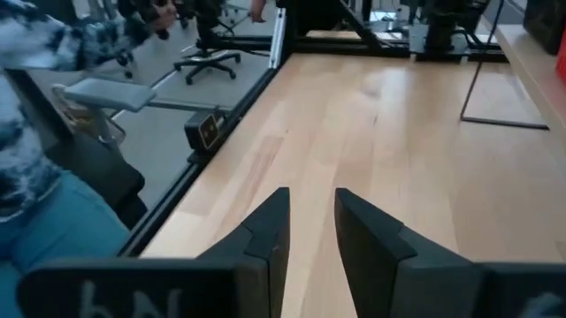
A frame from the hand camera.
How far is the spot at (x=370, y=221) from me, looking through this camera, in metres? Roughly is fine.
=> approx. 0.08 metres
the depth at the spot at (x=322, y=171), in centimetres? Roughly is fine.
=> approx. 43 centimetres
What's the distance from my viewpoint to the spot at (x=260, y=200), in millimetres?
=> approx. 387 millimetres
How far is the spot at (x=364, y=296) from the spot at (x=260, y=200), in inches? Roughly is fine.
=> approx. 12 inches
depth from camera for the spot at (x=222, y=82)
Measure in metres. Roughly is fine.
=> approx. 2.40 metres
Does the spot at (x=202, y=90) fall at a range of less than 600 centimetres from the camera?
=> yes
